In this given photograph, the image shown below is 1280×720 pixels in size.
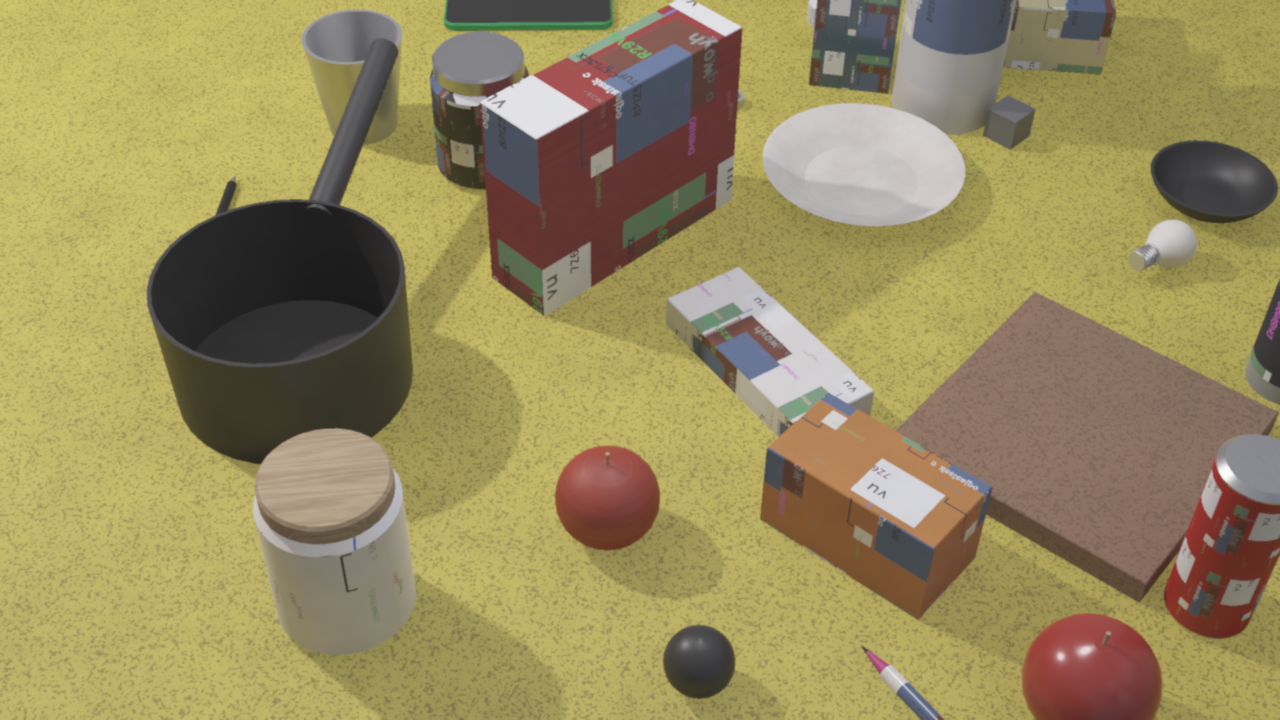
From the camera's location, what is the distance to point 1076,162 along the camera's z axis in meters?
1.333

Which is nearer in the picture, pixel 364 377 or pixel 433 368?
pixel 364 377

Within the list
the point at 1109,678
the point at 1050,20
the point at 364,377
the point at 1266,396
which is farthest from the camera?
the point at 1050,20

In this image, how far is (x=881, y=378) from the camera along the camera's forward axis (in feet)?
3.762

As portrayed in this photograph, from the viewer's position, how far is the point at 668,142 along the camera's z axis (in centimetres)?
118.6

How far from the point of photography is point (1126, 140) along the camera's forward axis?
1356mm

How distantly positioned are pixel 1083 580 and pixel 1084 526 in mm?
34

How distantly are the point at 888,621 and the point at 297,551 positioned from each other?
14.25 inches

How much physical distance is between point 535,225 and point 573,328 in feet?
0.294

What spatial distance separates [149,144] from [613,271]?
41.9 cm

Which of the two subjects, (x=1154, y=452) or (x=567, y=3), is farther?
(x=567, y=3)

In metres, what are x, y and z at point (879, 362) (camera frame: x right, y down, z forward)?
(0.173, 0.002, 1.158)

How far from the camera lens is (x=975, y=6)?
1.272m

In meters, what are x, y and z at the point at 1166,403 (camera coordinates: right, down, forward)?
(0.362, 0.030, 1.104)

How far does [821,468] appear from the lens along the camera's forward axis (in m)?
0.990

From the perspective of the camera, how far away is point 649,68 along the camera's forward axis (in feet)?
3.732

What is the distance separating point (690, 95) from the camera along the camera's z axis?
1175mm
